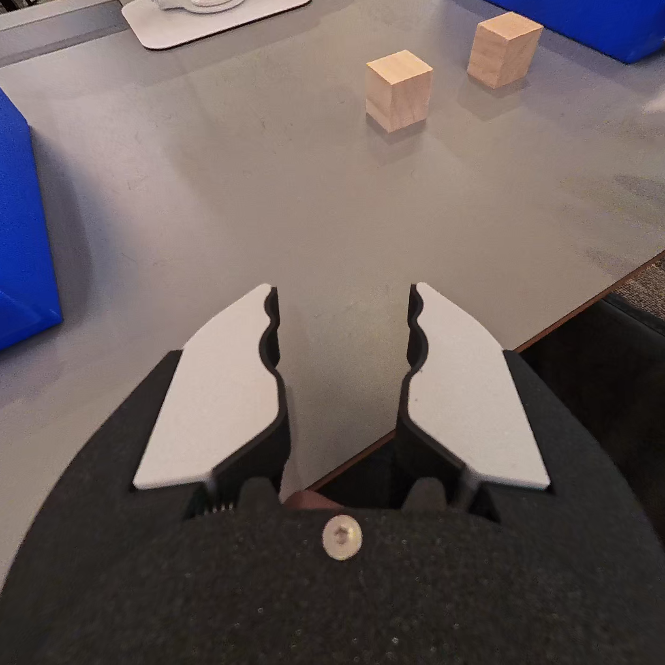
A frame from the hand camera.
The depth of point (659,142) is 230mm.
Measured from the camera, point (466,499) is 66mm away.
From the lens, point (131,463) is about 66mm away.
